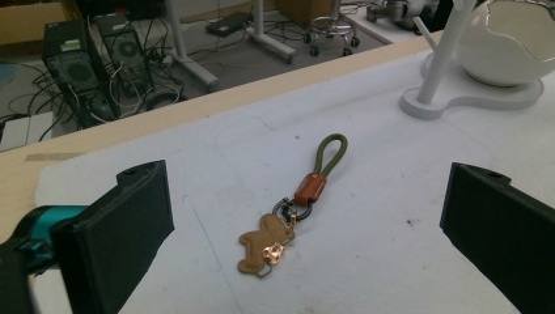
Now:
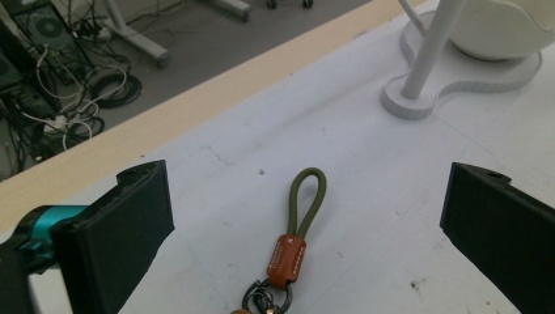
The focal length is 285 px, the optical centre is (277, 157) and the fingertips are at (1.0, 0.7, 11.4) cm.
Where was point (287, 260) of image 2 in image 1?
[311, 187]
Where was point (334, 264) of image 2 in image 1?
[346, 200]
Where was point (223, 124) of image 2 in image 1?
[270, 105]
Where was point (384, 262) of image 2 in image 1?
[387, 204]
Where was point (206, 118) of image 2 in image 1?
[257, 101]
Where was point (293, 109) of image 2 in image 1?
[327, 101]
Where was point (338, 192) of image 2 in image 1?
[355, 157]
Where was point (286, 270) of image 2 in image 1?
[309, 192]
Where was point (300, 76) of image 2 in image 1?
[335, 82]
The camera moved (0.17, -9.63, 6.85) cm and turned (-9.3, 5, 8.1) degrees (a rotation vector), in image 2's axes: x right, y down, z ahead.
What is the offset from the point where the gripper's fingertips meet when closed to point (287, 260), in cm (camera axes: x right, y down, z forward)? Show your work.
Match in image 1: (311, 187)
Lens distortion: small
Corrected for the turn = (311, 187) rotated by (9.3, -5, -8.1) degrees = (287, 137)
Parallax in y = 137 - 260 = -123 px
Pixels from centre = 137 - 157 = -20 px
Depth = (focal length · move down - pixels from centre · move ahead) / parallax = (285 · (-9.63) - (-20) · 6.85) / (-123) = (-2744.55 - (-137)) / (-123) = -2607.55 / (-123) = 21.2 cm
Right of the camera = (x - centre x) · depth / focal length = (287 - 277) · 21.2 / 285 = 0.7 cm
Down from the camera = (y - centre y) · depth / focal length = (260 - 157) · 21.2 / 285 = 7.7 cm
From the fingertips = (right, down, depth) - fingertips = (0.7, 7.7, 21.2) - (1.0, 0.7, 11.4) = (-0.3, 7.0, 9.8) cm
Between the fingers? no
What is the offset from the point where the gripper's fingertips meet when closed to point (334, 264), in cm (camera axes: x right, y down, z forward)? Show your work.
Match in image 1: (346, 200)
Lens distortion: small
Corrected for the turn = (346, 200) rotated by (9.3, -5, -8.1) degrees = (322, 145)
Parallax in y = 145 - 264 = -119 px
Pixels from centre = 145 - 157 = -12 px
Depth = (focal length · move down - pixels from centre · move ahead) / parallax = (285 · (-9.63) - (-12) · 6.85) / (-119) = (-2744.55 - (-82.2)) / (-119) = -2662.35 / (-119) = 22.4 cm
Right of the camera = (x - centre x) · depth / focal length = (334 - 277) · 22.4 / 285 = 4.5 cm
Down from the camera = (y - centre y) · depth / focal length = (264 - 157) · 22.4 / 285 = 8.4 cm
From the fingertips = (right, down, depth) - fingertips = (4.5, 8.4, 22.4) - (1.0, 0.7, 11.4) = (3.5, 7.7, 11.0) cm
Between the fingers? no
